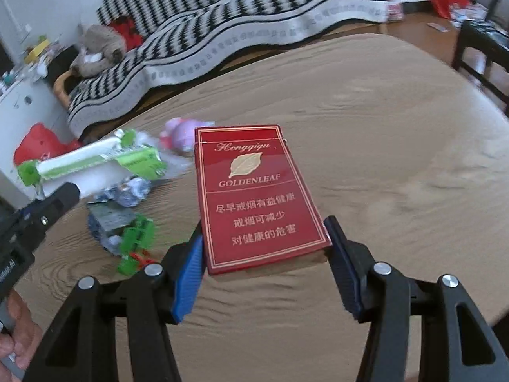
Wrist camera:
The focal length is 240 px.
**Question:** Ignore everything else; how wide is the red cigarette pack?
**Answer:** 2.1 inches

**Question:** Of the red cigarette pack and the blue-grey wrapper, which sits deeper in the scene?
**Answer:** The blue-grey wrapper

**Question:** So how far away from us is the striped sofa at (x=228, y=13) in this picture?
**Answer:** 31.5 inches

